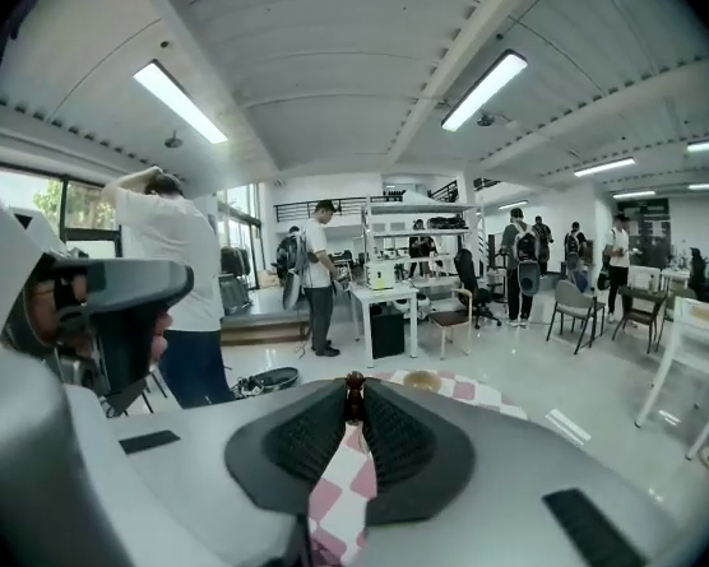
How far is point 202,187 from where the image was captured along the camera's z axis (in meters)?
2.705

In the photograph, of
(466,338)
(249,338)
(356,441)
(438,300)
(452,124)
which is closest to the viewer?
(356,441)

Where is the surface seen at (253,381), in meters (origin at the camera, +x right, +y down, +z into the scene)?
(-0.904, 0.878, 1.501)

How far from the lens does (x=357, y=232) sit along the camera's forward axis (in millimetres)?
7968

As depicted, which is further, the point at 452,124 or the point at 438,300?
the point at 438,300

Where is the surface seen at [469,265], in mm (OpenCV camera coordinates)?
(1569, -239, 2367)

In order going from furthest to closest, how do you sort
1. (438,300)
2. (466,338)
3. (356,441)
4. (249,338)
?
(438,300) > (249,338) > (466,338) > (356,441)

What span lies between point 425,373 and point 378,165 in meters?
3.378

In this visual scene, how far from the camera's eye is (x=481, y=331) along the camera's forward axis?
7.546ft

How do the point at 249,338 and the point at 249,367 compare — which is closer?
the point at 249,367

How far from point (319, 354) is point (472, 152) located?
423.6 centimetres

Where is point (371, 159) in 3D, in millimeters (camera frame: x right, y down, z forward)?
(293, -2143, 2964)

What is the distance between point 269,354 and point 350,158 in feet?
10.816

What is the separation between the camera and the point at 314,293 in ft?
7.000

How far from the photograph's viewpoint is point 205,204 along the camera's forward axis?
327.0 cm

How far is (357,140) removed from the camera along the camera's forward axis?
2485 mm

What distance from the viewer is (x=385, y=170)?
3.081 metres

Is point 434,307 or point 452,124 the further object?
point 434,307

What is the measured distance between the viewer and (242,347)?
2.518m

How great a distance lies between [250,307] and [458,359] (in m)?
3.806

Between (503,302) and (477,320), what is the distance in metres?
1.402

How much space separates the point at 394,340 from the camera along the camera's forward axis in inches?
80.04

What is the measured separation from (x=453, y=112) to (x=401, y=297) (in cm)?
197.2
